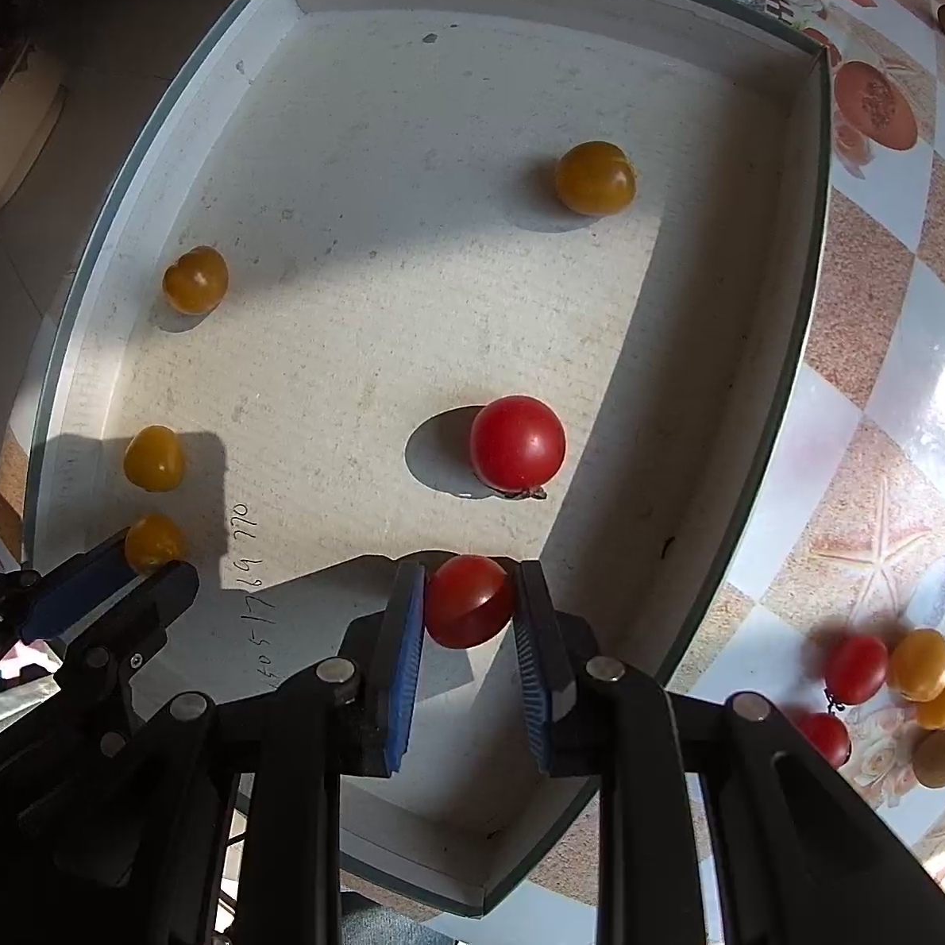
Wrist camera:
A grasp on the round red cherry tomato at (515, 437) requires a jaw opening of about 22mm.
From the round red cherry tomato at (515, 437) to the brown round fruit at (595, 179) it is 69mm.
